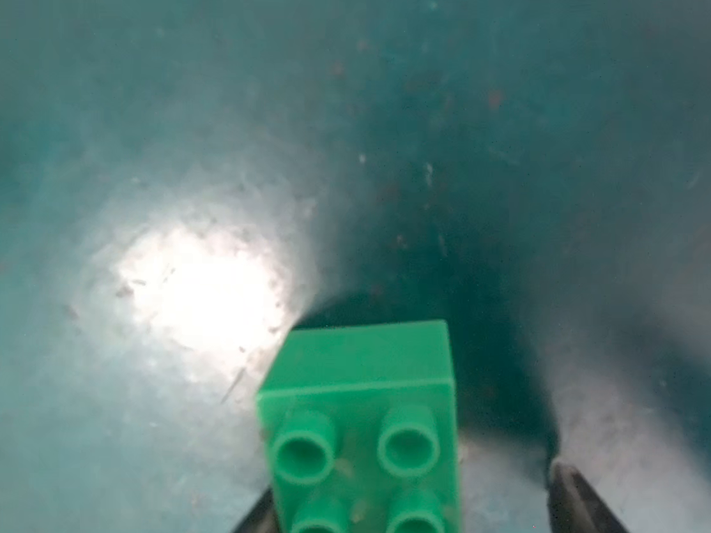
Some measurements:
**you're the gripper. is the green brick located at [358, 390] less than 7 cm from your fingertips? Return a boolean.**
True

